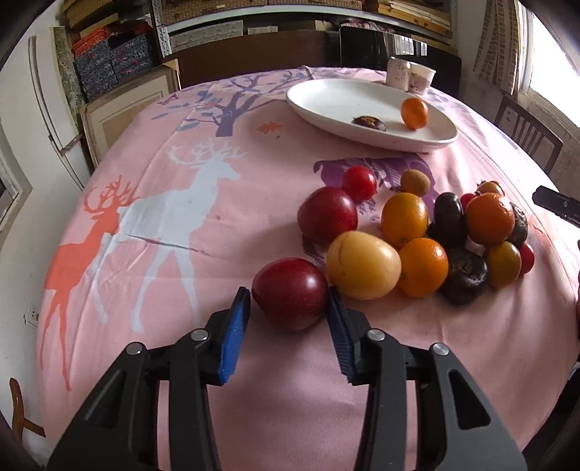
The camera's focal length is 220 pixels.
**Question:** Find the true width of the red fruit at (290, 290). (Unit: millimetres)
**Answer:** 35 mm, roughly.

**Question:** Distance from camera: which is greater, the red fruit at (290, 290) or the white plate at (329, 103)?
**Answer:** The white plate is more distant.

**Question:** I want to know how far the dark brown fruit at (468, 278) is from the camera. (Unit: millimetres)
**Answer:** About 108 mm.

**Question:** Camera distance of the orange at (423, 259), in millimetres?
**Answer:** I'd say 108 mm.

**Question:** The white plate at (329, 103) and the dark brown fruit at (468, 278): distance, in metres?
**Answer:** They're about 0.312 m apart.

